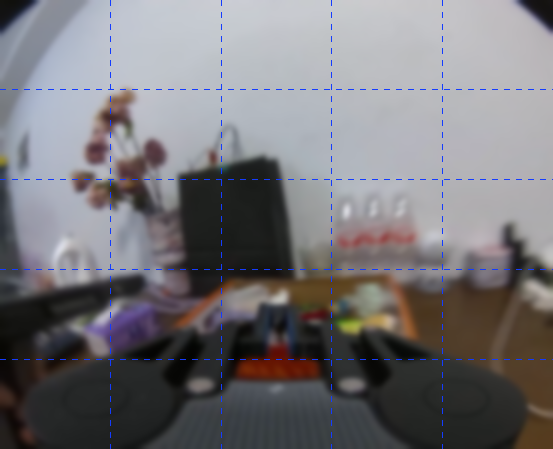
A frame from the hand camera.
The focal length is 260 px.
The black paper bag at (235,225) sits 56.6 cm from the camera.
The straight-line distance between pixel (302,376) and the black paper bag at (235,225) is 36.9 cm.
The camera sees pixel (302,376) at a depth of 29.1 cm.
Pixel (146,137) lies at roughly 71.4 cm from the camera.
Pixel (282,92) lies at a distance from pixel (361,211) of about 35.4 cm.
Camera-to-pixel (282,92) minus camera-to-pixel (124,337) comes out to 17.7 cm.
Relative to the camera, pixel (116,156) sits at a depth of 76.4 cm.
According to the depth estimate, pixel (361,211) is 55.6 cm from the camera.
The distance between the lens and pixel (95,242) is 95.0 cm.
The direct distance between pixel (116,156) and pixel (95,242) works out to 42.9 cm.
